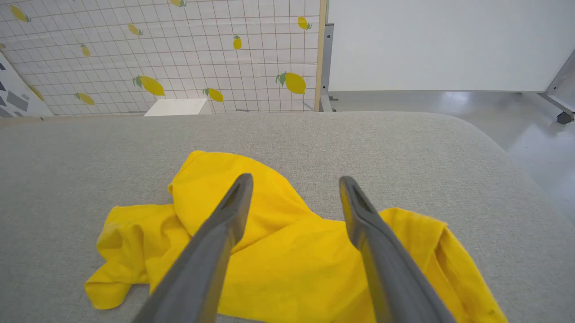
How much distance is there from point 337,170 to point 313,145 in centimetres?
6.6

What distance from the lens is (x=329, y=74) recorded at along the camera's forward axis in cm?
103.0

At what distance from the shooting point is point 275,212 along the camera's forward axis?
0.238 meters

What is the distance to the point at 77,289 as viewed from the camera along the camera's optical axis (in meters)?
0.205

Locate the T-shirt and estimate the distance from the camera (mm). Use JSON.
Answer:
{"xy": [292, 255], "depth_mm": 205}

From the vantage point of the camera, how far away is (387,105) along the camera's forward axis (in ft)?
3.668

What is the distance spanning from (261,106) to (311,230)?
2.621 ft

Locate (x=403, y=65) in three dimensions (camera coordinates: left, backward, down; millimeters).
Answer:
(-518, -988, -429)

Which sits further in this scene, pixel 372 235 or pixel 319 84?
pixel 319 84

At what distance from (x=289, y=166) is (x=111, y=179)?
0.828 ft

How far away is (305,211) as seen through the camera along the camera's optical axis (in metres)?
0.241

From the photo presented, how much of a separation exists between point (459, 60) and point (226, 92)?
103.1 centimetres

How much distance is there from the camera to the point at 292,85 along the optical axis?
876mm

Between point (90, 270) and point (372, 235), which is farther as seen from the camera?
point (90, 270)

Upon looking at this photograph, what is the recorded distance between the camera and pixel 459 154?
0.341 meters

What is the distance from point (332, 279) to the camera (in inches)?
7.59

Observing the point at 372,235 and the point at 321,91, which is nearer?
the point at 372,235

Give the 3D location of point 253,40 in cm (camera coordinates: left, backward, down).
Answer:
(12.2, -76.7, -42.0)
